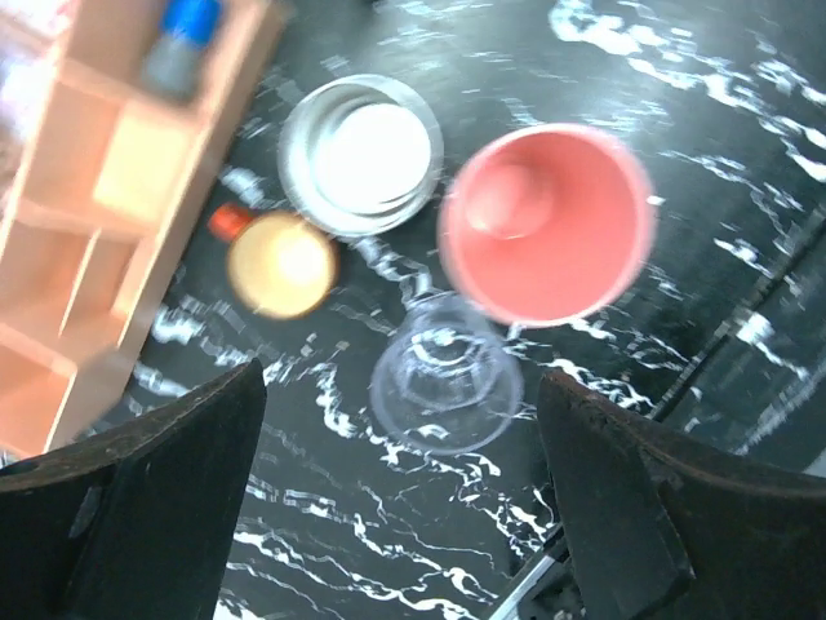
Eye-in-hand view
A crop window starts centred on the image; to bring it closer to the peach slotted organizer near x=119, y=167, should it slide left or right?
Answer:
left
If the photo were mistakenly rotated 180 degrees and then flipped left-to-right, which side of centre would the pink cup be on, right or left?
Answer:
right
Which way should the gripper move sideways to back away from the pink cup, right or left, from the camera's view?
Answer:
left
In standard image coordinates, is the x value of the peach slotted organizer near x=119, y=167 less than half the image width?
Answer:
yes
